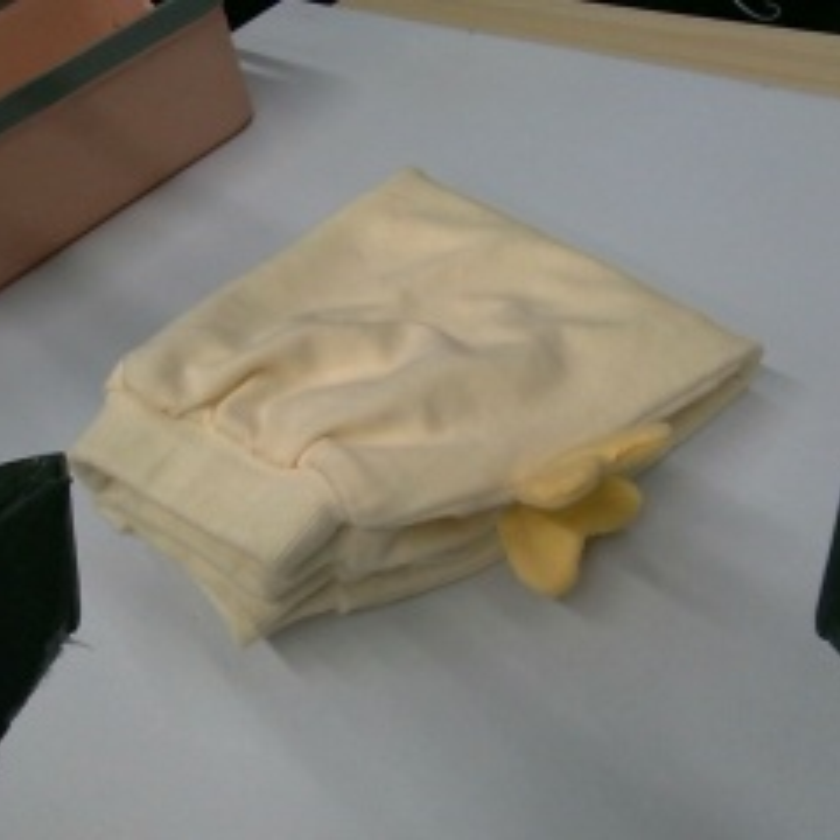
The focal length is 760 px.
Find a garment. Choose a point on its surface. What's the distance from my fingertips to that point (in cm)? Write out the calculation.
Where the fingertips would meet: at (430, 464), depth ≈ 11.2 cm
Garment: at (411, 411), depth ≈ 21.8 cm
Forward = object depth - fingertip depth = 21.8 - 11.2 = 10.6 cm
Right of the fingertips ≈ 0.3 cm
Down from the fingertips ≈ -0.9 cm
Distance = sqrt(forward^2 + right^2 + down^2) = sqrt(10.6^2 + 0.3^2 + (-0.9)^2) = 10.6 cm
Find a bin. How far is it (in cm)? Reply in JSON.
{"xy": [5, 148], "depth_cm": 39.1}
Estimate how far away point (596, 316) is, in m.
0.258
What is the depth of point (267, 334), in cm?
25.2
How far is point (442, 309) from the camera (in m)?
0.277
